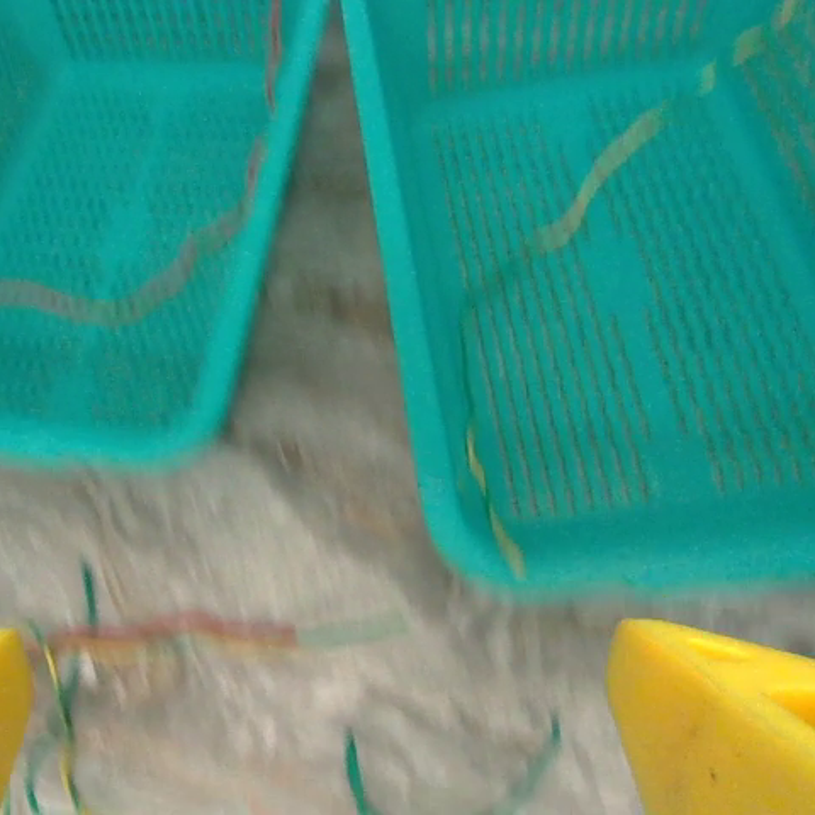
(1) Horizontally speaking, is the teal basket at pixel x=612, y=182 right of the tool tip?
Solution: Yep
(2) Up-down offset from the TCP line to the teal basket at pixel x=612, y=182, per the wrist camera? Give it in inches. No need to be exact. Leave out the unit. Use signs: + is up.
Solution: +1
